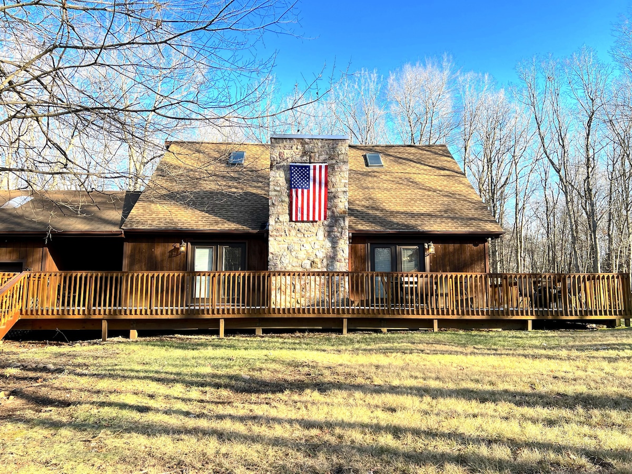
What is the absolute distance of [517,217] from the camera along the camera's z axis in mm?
27781

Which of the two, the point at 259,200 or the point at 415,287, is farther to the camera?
the point at 259,200

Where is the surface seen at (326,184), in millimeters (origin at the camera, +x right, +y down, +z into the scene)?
(298, -1445, 11719)

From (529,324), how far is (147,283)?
33.1ft

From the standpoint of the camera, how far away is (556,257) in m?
30.2

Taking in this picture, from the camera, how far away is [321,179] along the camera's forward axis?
11.7m

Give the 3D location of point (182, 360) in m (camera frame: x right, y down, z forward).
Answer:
(-2.32, 2.15, 7.39)

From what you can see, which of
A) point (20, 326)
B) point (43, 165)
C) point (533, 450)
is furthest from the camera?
point (20, 326)

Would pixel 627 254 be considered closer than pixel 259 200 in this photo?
No

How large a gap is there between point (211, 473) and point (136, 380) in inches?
128

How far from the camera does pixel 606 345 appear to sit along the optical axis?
8219 mm

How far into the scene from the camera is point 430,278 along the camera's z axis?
11234 millimetres

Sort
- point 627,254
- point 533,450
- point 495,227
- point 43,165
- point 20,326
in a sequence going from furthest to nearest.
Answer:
1. point 627,254
2. point 495,227
3. point 20,326
4. point 43,165
5. point 533,450

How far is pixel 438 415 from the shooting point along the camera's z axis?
14.2 ft

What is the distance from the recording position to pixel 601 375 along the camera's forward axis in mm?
5902

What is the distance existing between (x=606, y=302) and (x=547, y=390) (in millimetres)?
7442

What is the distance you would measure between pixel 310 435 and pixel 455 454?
4.17 ft

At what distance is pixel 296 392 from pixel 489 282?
7495 millimetres

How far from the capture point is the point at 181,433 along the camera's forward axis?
13.1ft

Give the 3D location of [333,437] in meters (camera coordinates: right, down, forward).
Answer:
(0.16, 1.82, 3.87)

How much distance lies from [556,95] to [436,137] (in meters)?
7.22

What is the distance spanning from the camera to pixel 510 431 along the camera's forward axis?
12.7ft
